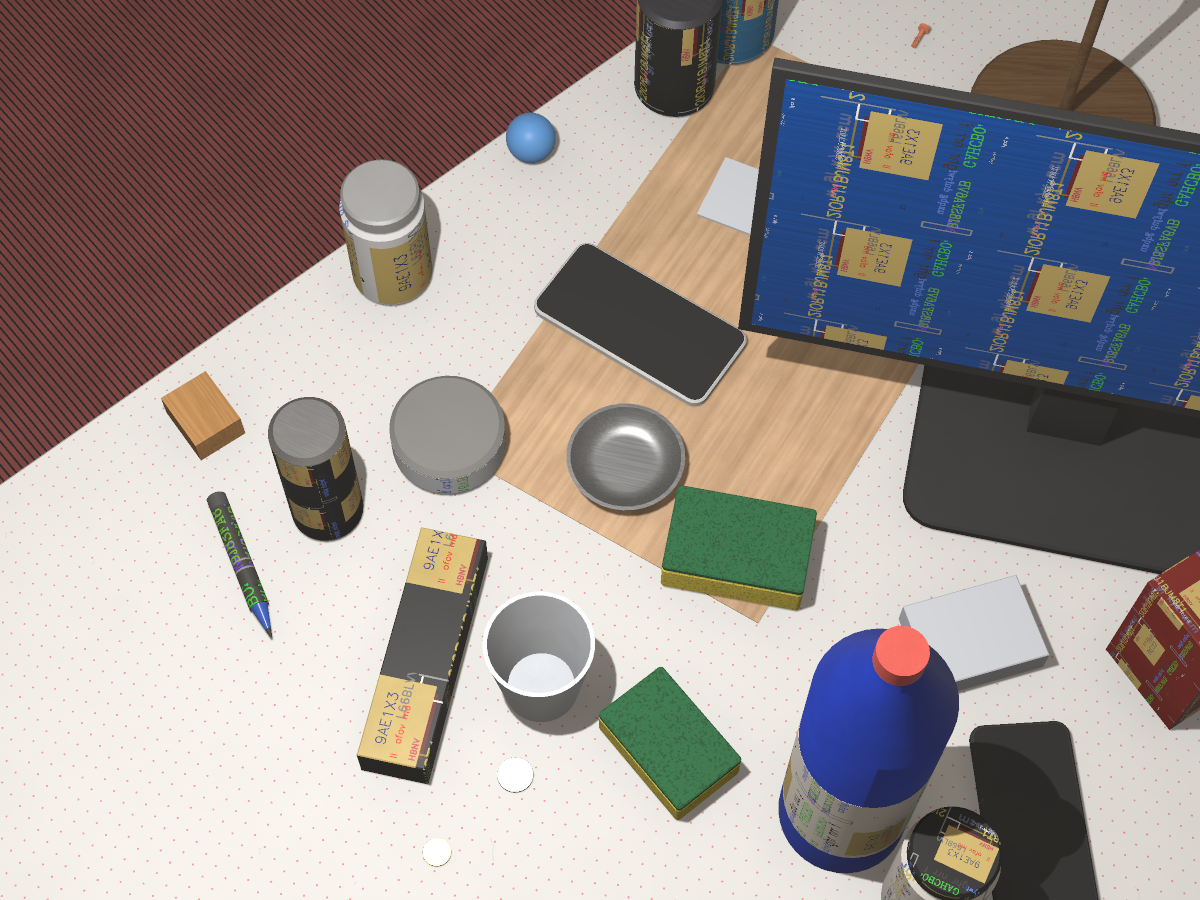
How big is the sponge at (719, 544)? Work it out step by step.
Real size ≈ 10.1 cm
Opposite edges: (668, 535), (808, 560)
Apparent size = √((808 - 668)² + (560 - 535)²) = 142 px
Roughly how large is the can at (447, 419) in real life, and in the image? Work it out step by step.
Real size ≈ 8.8 cm
Opposite edges: (447, 376), (447, 493)
Apparent size = 493 - 376 = 117 px
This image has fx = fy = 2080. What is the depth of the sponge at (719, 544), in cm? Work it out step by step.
Depth = focal length × real size / apparent size = 2080 × 10.1 / 142 = 147.9 cm
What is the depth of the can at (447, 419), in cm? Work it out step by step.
Depth = focal length × real size / apparent size = 2080 × 8.8 / 117 = 156.4 cm
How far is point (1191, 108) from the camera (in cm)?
170.0
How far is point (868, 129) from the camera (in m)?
1.249
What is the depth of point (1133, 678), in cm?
147.4
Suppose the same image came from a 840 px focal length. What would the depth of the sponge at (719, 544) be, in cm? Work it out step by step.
Depth = focal length × real size / apparent size = 840 × 10.1 / 142 = 59.7 cm
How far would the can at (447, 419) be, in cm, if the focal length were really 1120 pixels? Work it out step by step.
Depth = focal length × real size / apparent size = 1120 × 8.8 / 117 = 84.2 cm
